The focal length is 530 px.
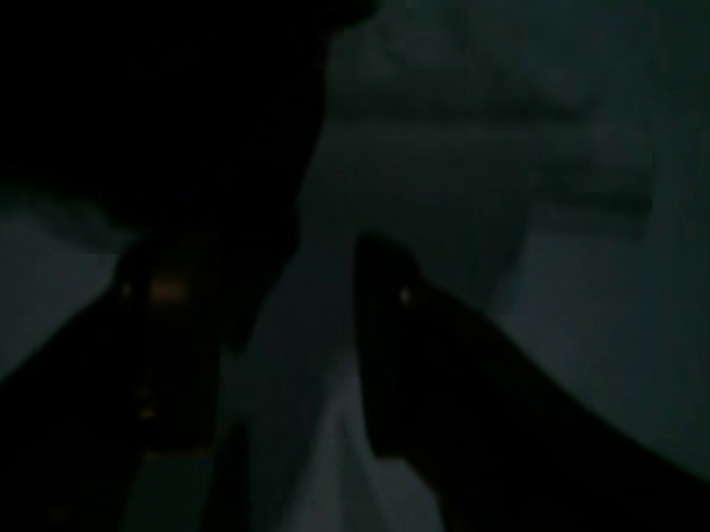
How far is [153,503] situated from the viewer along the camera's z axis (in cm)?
17.0

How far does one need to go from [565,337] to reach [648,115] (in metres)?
0.073

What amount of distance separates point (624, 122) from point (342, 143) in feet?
0.286

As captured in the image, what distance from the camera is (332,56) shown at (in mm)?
183

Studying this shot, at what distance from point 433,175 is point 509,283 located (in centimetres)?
4.2

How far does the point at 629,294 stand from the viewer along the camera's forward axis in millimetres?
173

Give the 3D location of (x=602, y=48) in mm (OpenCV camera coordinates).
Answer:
(76, -68, 181)

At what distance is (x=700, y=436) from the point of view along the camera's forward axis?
16.9 centimetres

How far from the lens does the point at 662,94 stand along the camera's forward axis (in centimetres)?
17.9

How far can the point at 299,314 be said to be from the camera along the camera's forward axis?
0.175 metres

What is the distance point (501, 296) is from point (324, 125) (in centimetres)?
8.0

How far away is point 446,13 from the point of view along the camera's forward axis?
0.183 metres

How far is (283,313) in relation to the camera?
0.574 feet

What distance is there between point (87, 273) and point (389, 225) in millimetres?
107

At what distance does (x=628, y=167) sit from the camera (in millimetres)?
177

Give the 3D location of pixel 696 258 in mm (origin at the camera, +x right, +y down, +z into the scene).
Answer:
(101, -2, 174)

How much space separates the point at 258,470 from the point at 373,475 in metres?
0.038

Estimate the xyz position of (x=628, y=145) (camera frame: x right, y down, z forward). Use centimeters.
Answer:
(8.3, -3.7, 17.8)
